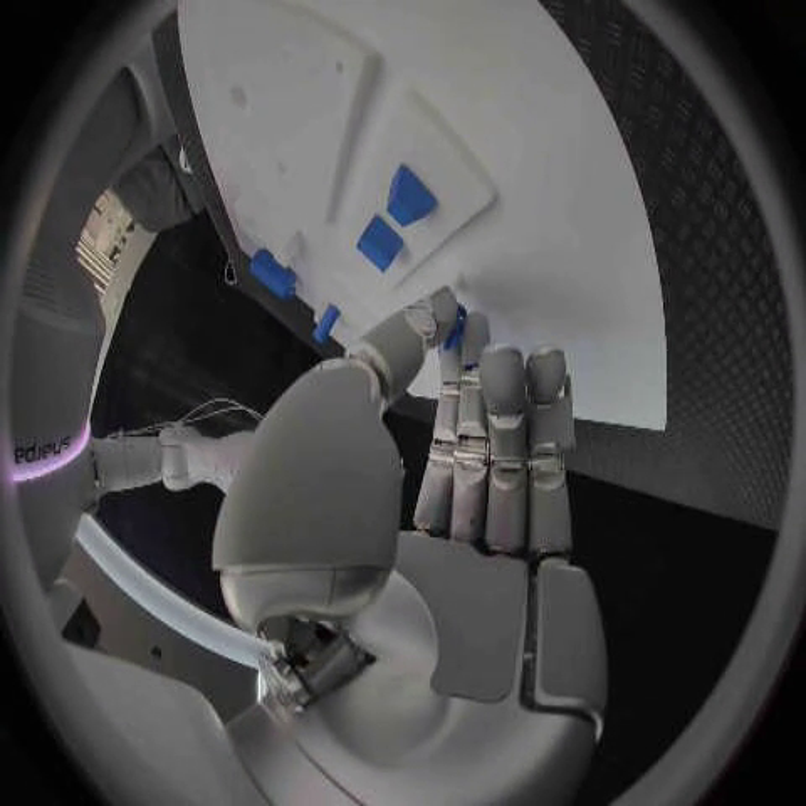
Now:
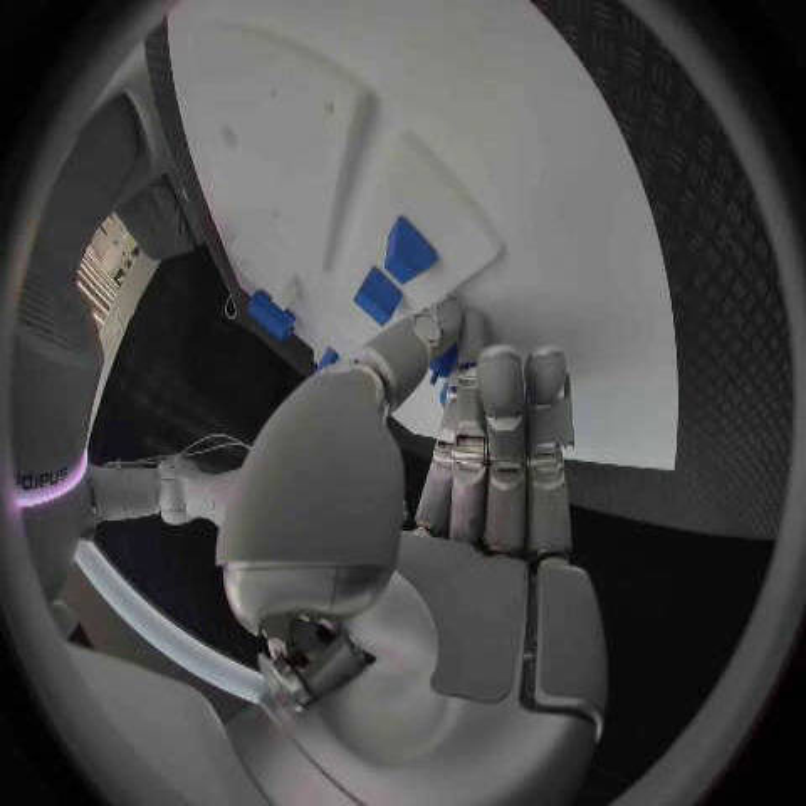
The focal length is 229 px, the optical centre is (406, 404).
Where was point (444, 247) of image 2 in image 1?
[442, 194]
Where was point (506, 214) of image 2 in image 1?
[499, 164]
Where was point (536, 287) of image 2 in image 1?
[529, 234]
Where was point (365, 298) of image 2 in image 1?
[366, 243]
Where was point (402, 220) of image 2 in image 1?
[403, 168]
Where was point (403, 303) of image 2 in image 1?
[403, 249]
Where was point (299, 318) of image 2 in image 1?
[301, 275]
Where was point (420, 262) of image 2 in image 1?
[420, 206]
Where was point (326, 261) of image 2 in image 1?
[330, 213]
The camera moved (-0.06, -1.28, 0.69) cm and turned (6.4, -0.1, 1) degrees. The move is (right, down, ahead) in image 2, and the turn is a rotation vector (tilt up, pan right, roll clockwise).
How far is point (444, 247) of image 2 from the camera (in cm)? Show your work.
In image 1: (442, 194)
Lens distortion: too large to triangulate
Depth by eye: about 8.2 cm
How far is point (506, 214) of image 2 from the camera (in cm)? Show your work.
In image 1: (499, 164)
Lens distortion: too large to triangulate
Depth by eye: about 6.5 cm
